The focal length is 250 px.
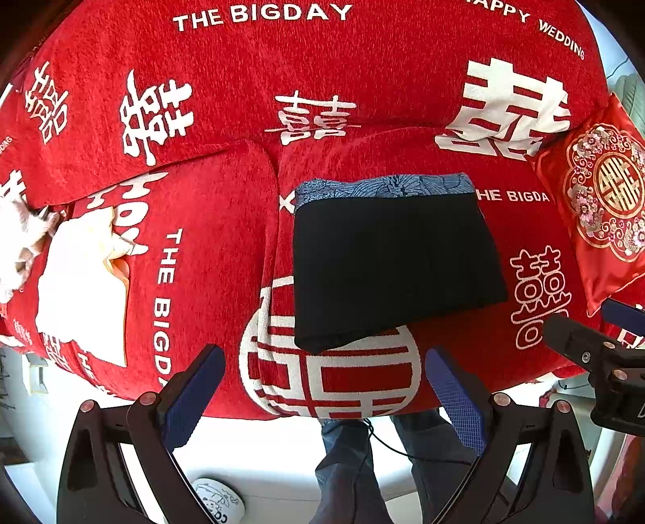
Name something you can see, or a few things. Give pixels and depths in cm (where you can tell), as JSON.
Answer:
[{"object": "blue patterned band", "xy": [382, 187]}, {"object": "black pants", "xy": [386, 265], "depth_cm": 27.4}, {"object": "red sofa", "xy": [225, 80], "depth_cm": 32.2}]

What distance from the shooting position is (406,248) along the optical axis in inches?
10.95

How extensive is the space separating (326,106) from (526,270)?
46.3cm

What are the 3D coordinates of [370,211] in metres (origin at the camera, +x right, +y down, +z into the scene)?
(0.055, -0.076, 0.293)

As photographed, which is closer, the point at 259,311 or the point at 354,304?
the point at 354,304

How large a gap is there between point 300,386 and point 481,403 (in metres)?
0.304

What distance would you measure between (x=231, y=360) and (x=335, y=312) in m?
0.184

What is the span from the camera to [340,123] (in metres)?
0.440

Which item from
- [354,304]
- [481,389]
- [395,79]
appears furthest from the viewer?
[395,79]

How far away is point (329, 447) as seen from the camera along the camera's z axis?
1.734ft

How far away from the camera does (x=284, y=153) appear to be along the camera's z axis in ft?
1.535

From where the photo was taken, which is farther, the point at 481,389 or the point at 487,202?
the point at 487,202

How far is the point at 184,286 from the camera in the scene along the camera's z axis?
35.2cm

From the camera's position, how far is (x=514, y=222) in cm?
35.8

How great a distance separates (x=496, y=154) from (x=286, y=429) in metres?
0.999

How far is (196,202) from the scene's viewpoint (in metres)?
0.405

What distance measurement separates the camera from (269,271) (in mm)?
373

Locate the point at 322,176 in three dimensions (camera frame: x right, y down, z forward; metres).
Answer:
(-0.005, -0.169, 0.411)
